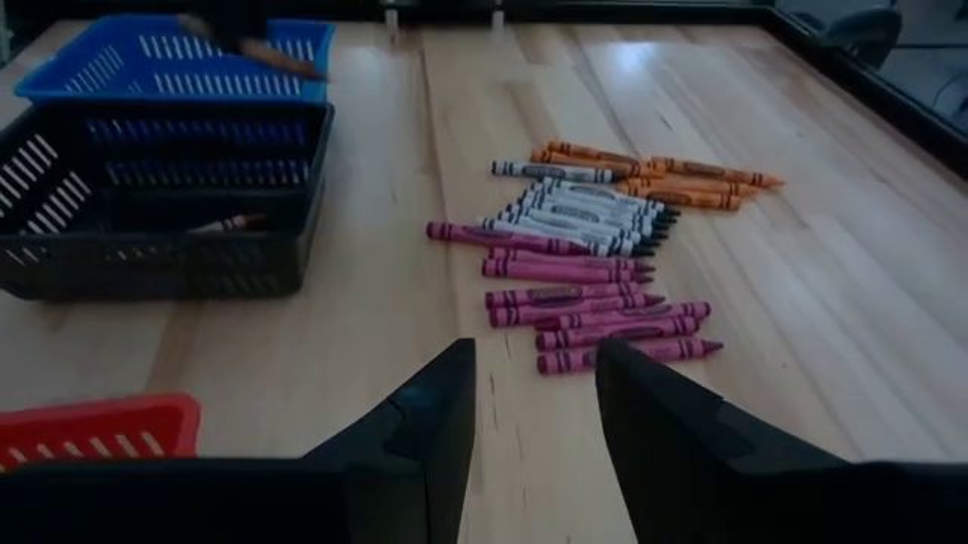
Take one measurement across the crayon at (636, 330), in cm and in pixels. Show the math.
Actual size ≈ 8.2 cm
Edges: (535, 342), (699, 324)
Size in pixels = √((699 - 535)² + (342 - 324)²) = 165 px
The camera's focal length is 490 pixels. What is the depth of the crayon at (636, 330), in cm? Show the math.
Distance = focal length · actual size / size in pixels = 490 · 8.2 / 165 = 24.4 cm
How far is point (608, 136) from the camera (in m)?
0.370
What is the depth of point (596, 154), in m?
0.339
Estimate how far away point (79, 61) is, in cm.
29.4
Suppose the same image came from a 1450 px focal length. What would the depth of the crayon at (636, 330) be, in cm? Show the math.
Distance = focal length · actual size / size in pixels = 1450 · 8.2 / 165 = 72.1 cm
